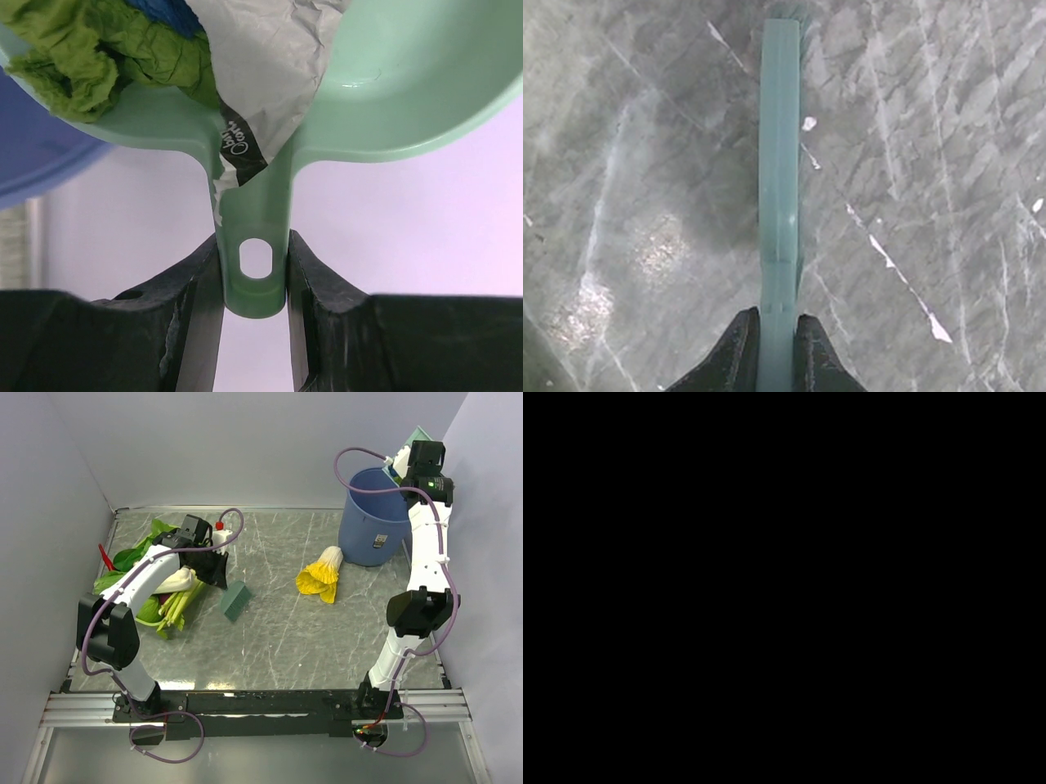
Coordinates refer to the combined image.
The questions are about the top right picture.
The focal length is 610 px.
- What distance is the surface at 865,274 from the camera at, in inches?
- Somewhere near 12 inches.
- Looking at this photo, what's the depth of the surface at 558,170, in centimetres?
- The camera is 25 centimetres from the surface at 558,170.
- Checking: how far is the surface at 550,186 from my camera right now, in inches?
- I'd estimate 10 inches.
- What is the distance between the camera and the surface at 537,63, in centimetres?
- About 24 centimetres.
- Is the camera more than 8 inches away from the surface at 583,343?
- yes
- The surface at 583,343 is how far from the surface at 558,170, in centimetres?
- Somewhere around 8 centimetres.
